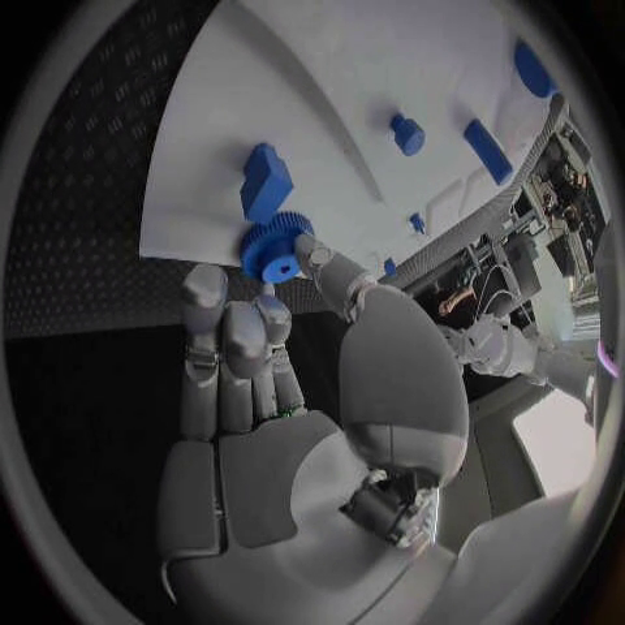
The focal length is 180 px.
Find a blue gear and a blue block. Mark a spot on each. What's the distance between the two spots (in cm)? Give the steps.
Blue gear: pixel (267, 250), depth ~ 11.7 cm
Blue block: pixel (267, 182), depth ~ 5.9 cm
Gap across the image ~ 1.3 cm
Depth gap = 11.7 - 5.9 = 5.8 cm
Total distance = sqrt(gap across the image**2 + depth gap**2) = sqrt(1.3**2 + 5.8**2) = 5.9 cm
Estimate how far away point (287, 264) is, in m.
0.127
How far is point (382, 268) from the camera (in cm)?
31.5
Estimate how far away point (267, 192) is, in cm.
6.3
